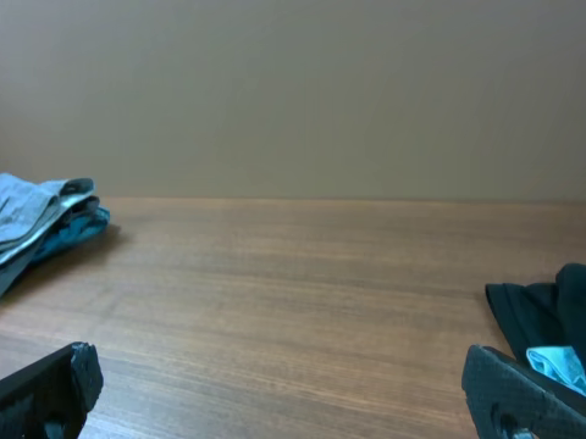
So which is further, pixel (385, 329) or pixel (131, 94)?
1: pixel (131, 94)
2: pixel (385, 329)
1
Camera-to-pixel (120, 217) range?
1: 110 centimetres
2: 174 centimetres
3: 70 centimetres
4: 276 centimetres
3
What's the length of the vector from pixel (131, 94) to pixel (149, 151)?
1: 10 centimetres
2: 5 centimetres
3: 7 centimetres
1
